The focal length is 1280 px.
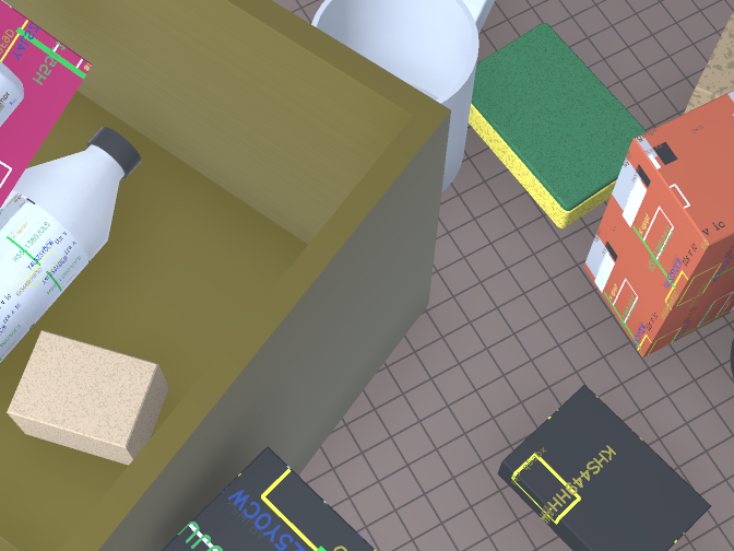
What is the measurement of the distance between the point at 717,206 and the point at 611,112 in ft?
0.579

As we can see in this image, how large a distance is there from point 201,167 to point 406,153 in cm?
26.0

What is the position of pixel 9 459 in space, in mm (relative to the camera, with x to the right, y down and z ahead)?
(-199, 102, 707)

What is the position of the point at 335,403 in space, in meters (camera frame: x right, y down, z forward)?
(-0.017, 0.069, 0.683)

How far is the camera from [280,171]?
69.2 centimetres

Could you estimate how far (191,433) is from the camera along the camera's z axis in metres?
0.488

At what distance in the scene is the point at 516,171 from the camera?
77.1cm

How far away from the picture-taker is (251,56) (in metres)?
0.597

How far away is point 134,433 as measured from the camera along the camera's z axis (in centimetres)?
67.5

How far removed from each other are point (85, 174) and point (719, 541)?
40.3cm

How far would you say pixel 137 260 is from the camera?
0.754m

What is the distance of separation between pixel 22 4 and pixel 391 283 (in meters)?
0.286

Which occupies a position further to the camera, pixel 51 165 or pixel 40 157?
pixel 40 157

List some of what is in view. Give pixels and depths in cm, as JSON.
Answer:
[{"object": "box", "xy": [712, 208], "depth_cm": 59.9}, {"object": "sponge", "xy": [552, 124], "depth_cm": 75.9}]

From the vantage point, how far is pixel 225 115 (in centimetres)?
67.7

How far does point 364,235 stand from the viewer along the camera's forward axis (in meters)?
0.539
